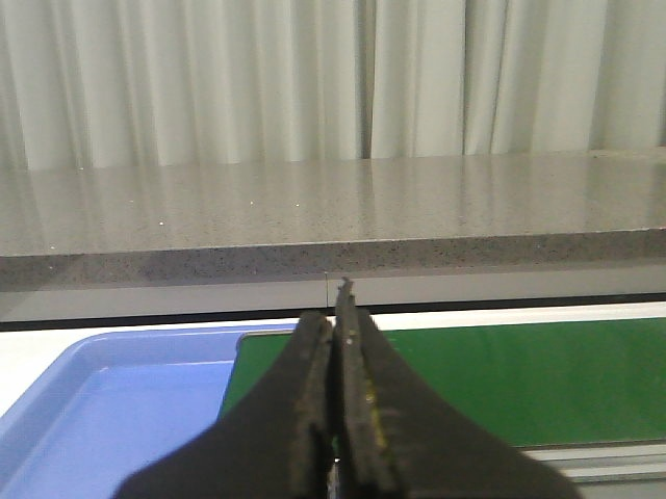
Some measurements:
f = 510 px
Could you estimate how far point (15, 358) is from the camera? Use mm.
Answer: 554mm.
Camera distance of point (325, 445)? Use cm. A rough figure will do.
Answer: 8cm.
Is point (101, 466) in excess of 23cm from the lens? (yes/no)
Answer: Yes.
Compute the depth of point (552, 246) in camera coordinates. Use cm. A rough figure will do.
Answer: 61cm.
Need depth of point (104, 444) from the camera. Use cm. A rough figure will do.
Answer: 41cm.
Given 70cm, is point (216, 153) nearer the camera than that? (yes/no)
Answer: No.
